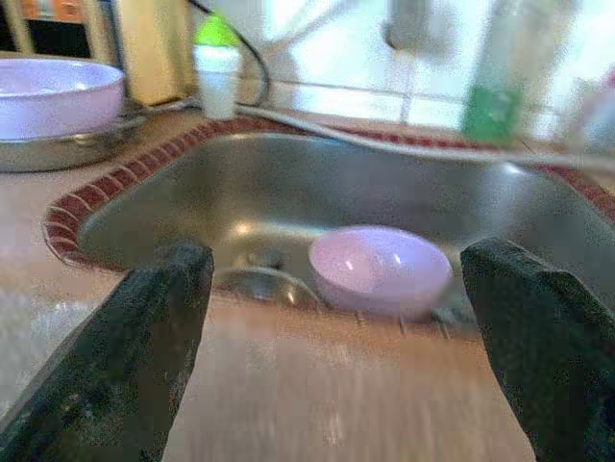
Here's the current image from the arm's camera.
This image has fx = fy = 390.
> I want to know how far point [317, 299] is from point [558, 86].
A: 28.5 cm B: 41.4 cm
B
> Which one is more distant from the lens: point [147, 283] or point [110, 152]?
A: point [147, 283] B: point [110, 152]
B
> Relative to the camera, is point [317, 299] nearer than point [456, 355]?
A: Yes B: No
B
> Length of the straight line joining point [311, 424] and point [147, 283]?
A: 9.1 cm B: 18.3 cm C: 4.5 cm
A
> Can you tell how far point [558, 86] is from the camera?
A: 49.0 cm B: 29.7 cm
A
